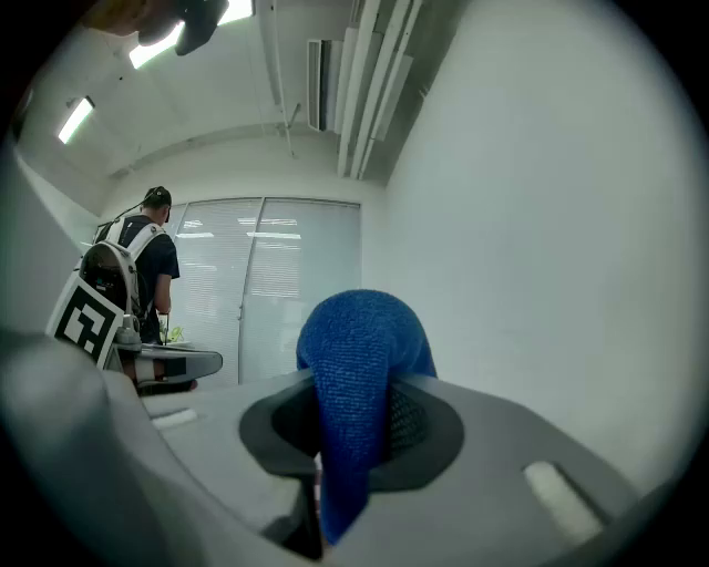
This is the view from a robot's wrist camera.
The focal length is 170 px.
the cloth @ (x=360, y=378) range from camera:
0.076 metres.
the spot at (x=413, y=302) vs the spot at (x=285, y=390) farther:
The spot at (x=413, y=302).
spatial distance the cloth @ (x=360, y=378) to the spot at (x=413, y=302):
1.085 metres.
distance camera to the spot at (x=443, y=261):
0.806 metres.
